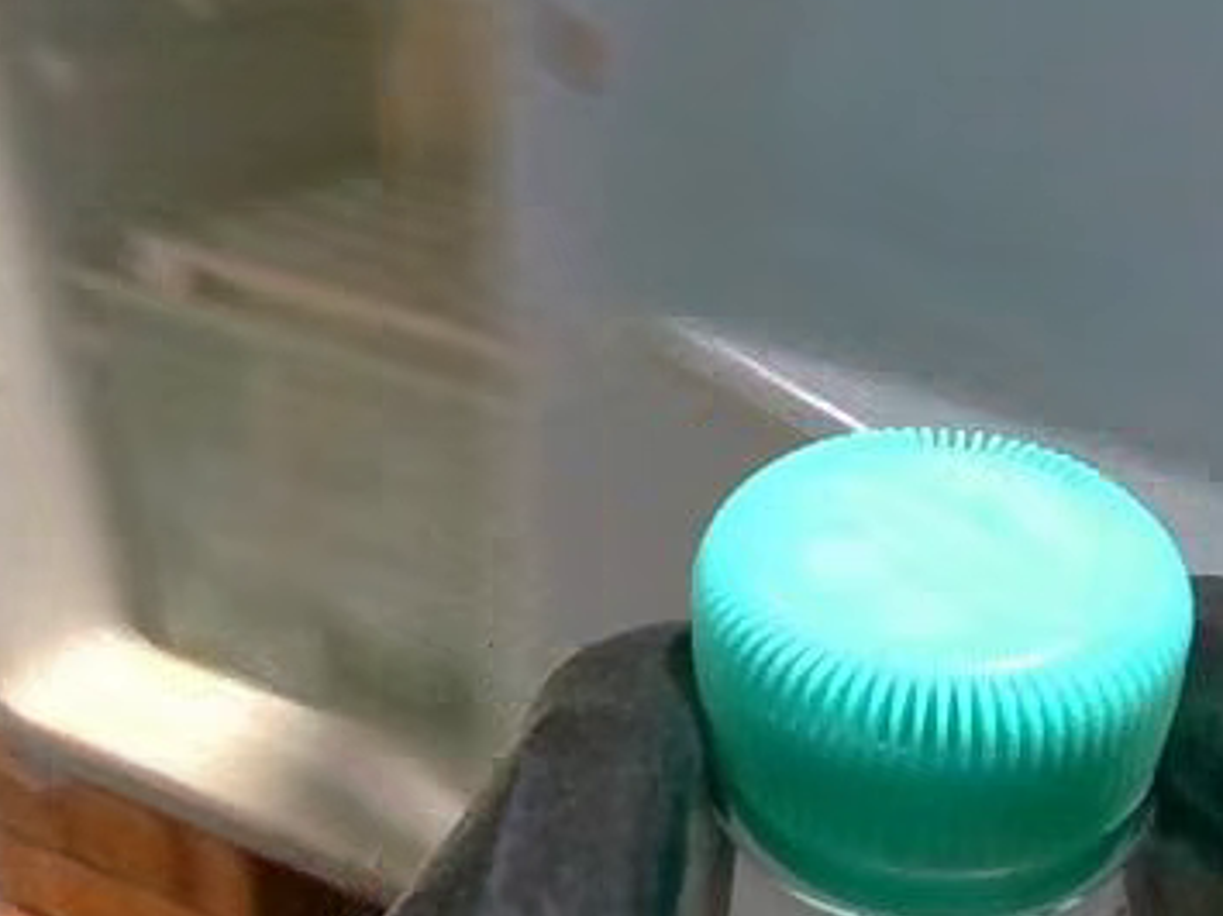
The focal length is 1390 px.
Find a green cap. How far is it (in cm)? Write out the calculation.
Location: (942, 618)
Edges: (697, 680), (1179, 680)
Apparent span = 1179 − 697 = 482 px
Real span ≈ 2.7 cm
Depth = focal length × real span / apparent span = 1390 × 2.7 / 482 = 7.8 cm
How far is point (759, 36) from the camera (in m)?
0.307
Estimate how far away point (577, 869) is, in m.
0.065
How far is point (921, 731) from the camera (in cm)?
7.2
